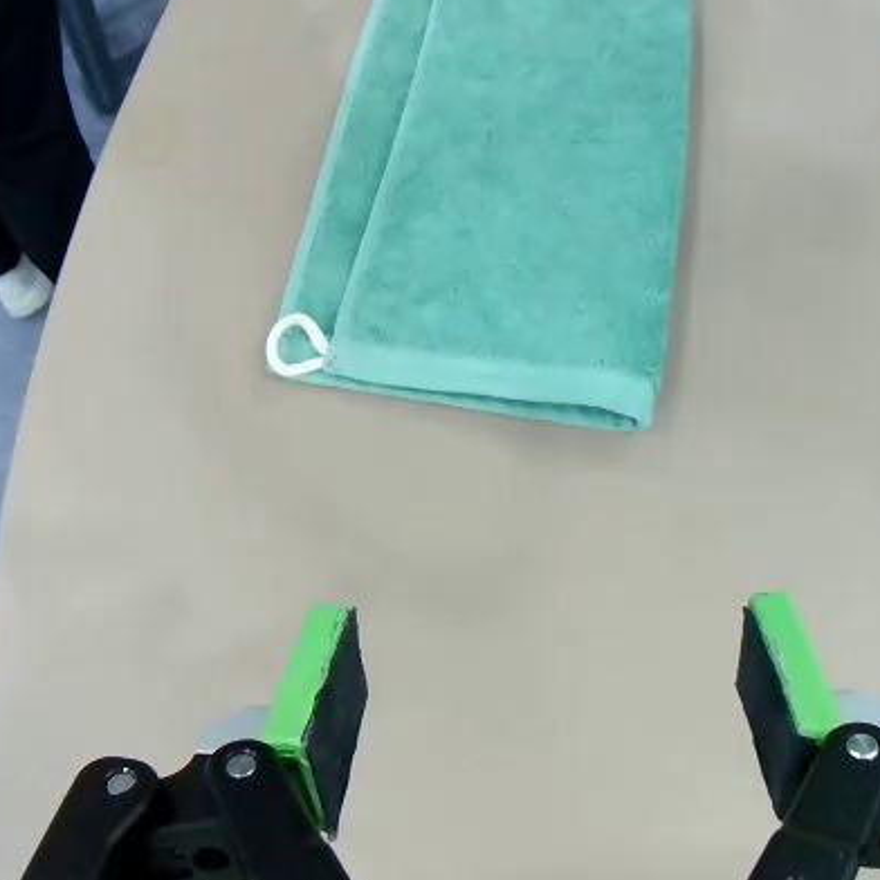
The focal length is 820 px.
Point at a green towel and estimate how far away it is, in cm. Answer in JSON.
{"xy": [486, 266], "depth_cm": 39.7}
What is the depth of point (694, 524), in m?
0.373
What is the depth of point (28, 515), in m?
0.342
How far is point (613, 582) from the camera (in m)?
0.362
